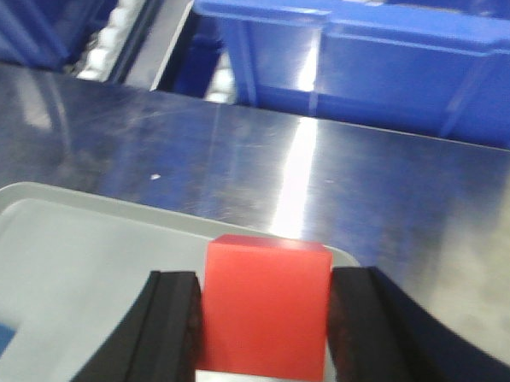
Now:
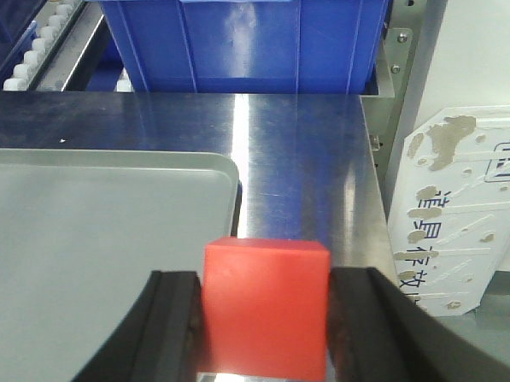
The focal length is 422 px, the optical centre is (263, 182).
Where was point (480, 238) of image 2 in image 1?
out of view
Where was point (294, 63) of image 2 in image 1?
[453, 109]
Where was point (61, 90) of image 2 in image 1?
[153, 86]
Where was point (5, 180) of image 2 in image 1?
[94, 237]
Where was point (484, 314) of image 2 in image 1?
out of view
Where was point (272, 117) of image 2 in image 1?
[411, 181]
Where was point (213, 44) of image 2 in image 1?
[352, 75]
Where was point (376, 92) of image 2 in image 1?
out of view
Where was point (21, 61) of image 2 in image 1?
[107, 19]
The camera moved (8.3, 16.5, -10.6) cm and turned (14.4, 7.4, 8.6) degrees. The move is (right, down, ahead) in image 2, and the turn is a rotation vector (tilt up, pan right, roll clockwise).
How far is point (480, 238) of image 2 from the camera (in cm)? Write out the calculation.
Match in image 1: out of view, so can't triangulate
Depth ≈ 100.8 cm
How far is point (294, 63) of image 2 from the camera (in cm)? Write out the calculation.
Match in image 1: (453, 109)
Lens distortion: small
Without the rotation = (453, 109) rotated by (-14.4, -7.4, -8.6) degrees = (384, 195)
Shift in y = 195 - 63 = 132 px
Pixels from centre = 195 - 182 = 13 px
Depth = (focal length · move down - pixels from centre · move ahead) / shift = (422 · 16.5 - 13 · (-10.6)) / 132 = (6963 - (-137.8)) / 132 = 7100.8 / 132 = 53.8 cm
